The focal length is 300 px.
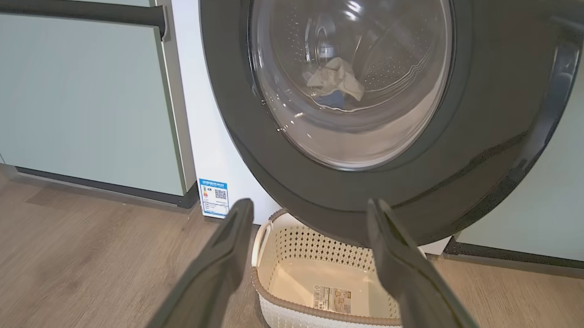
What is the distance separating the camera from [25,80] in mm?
638

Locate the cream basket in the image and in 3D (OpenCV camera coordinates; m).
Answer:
(326, 319), at (0.052, 0.237, 0.449)

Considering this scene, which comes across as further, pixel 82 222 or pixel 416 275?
pixel 82 222

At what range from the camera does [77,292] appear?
620 mm

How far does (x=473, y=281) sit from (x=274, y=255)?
473 millimetres

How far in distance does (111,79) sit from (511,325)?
0.953 m

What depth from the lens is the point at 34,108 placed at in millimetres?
675

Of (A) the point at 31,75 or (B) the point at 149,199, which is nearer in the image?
(A) the point at 31,75

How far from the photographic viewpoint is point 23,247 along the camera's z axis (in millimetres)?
705

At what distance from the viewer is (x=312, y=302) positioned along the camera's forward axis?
611 mm

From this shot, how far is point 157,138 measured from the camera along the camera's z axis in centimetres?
65.3

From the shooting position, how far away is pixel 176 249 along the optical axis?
0.718 meters

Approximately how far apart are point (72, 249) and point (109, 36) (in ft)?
1.599

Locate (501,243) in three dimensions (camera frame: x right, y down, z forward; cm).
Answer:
(47.8, 18.2, 64.3)

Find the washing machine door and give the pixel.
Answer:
(490,105)

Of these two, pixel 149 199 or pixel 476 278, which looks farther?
pixel 149 199

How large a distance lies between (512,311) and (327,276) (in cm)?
41.7

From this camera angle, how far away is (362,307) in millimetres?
606

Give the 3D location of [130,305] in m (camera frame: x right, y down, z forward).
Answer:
(-0.316, 0.280, 0.602)
